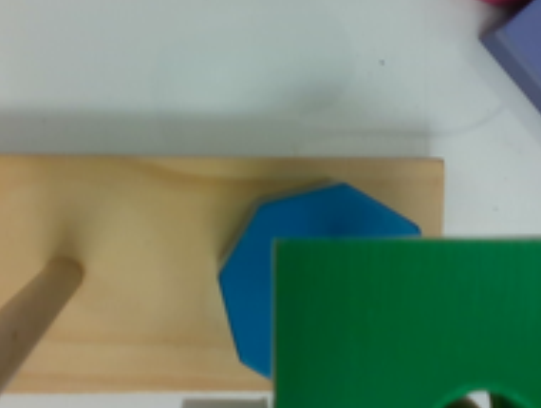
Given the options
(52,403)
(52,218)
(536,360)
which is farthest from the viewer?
(52,403)

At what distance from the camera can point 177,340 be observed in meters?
0.314

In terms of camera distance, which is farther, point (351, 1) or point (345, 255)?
point (351, 1)

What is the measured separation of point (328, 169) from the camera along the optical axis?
1.030 ft

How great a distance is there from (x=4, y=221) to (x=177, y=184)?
6.2 cm

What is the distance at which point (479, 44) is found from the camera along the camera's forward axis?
33.0cm

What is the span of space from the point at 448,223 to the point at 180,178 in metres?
0.104

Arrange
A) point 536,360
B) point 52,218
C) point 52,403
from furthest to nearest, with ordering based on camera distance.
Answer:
point 52,403
point 52,218
point 536,360

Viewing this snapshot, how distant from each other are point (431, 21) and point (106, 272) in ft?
0.496

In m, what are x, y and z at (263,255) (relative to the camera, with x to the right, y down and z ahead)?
(-0.002, 0.017, 0.285)

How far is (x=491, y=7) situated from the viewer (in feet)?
1.079

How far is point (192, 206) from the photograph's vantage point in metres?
0.310

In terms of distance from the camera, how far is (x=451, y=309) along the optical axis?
0.114 meters

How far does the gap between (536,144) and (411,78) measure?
5.4cm

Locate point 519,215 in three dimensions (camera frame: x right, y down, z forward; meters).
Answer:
(0.095, 0.004, 0.336)

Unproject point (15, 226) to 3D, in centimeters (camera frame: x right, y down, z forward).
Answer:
(-9.0, 0.8, 30.7)

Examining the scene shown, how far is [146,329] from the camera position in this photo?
31.3 centimetres

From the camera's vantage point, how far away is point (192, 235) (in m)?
0.311

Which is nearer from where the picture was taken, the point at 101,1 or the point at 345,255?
the point at 345,255

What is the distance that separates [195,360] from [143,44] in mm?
117

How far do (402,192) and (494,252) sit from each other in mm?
204

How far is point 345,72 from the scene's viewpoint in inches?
12.87
